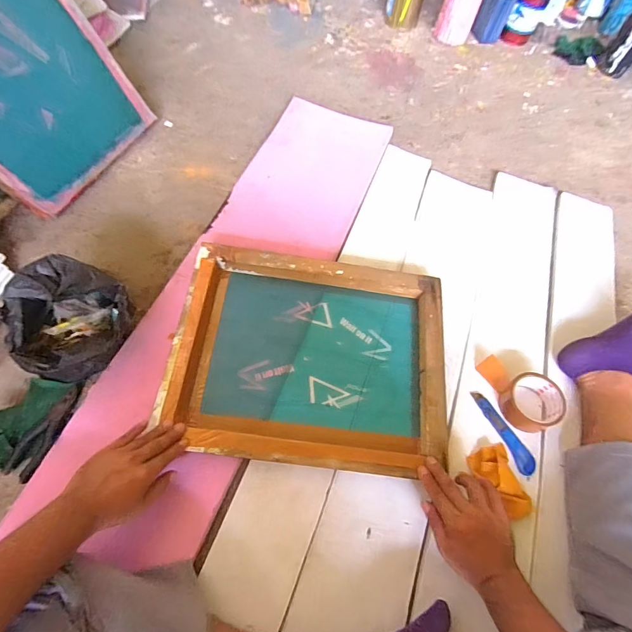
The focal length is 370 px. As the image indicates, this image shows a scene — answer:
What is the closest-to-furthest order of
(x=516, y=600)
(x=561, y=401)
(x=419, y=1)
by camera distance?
(x=516, y=600) < (x=561, y=401) < (x=419, y=1)

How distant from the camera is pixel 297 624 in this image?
51.1cm

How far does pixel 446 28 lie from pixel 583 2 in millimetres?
492

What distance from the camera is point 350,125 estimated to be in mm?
891

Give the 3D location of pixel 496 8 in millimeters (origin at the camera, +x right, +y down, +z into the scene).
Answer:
(489, -831, 989)

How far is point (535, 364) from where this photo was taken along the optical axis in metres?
0.69

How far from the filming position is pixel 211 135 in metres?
0.89

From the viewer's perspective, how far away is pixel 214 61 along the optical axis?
0.99 meters

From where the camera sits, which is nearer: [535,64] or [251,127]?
[251,127]

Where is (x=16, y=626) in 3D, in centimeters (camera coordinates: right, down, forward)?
(-28.3, 29.4, 36.3)

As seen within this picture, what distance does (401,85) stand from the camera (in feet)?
3.26

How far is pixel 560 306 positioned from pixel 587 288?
0.07m

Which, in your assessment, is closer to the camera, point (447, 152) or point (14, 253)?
point (14, 253)

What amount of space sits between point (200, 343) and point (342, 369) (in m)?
0.27

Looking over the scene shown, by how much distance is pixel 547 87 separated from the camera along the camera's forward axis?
1025 mm

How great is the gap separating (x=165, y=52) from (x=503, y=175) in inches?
36.13

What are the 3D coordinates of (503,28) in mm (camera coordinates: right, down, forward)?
(529, -813, 1035)

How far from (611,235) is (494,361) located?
0.45 m

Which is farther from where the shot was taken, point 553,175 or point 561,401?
point 553,175

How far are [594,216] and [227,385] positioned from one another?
0.86m

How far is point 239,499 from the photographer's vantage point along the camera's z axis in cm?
57.2

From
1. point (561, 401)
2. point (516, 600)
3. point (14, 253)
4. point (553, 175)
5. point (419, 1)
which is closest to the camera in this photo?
point (516, 600)

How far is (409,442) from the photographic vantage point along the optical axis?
588 millimetres
